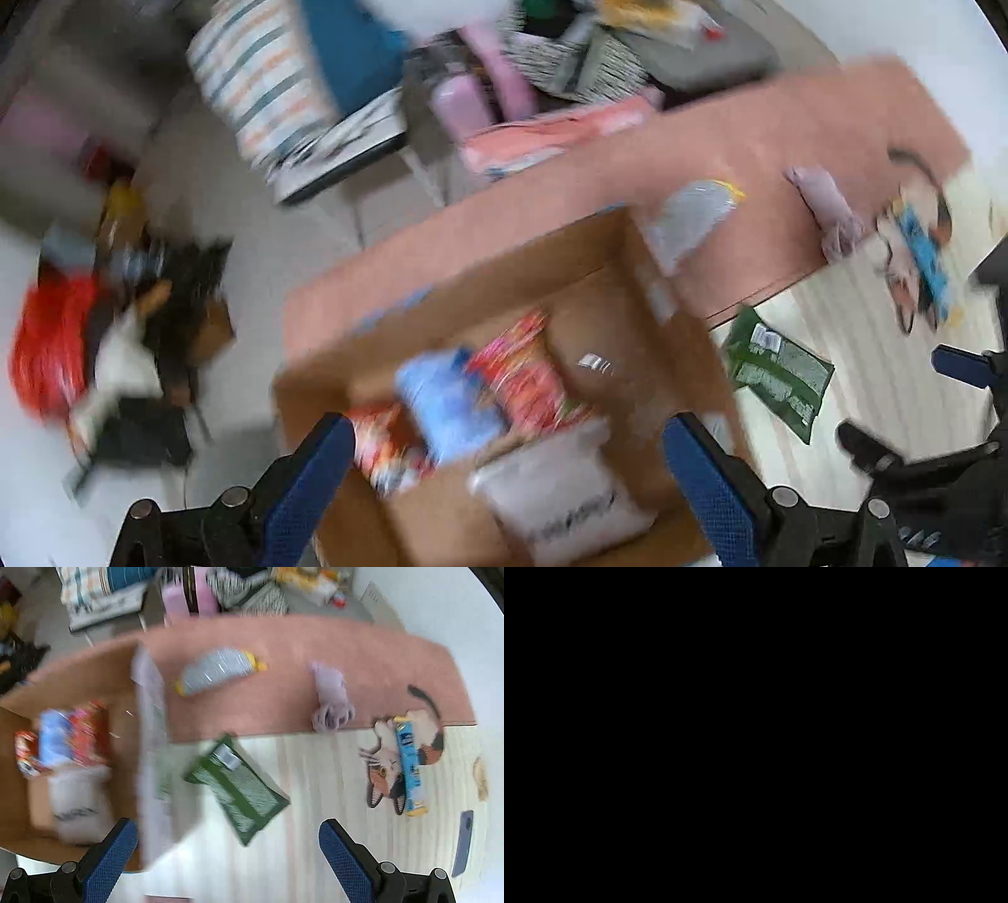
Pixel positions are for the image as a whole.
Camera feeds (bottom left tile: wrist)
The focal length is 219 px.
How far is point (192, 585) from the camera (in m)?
0.671
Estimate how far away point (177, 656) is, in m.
0.331
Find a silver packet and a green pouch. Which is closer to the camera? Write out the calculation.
Silver packet: at (215, 673), depth ~ 30.3 cm
Green pouch: at (236, 789), depth ~ 27.0 cm
Depths: 27.0 < 30.3
Closer: green pouch
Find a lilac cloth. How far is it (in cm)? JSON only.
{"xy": [330, 698], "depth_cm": 29.0}
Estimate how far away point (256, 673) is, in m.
0.324
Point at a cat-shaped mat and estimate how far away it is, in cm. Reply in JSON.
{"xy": [389, 761], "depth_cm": 29.6}
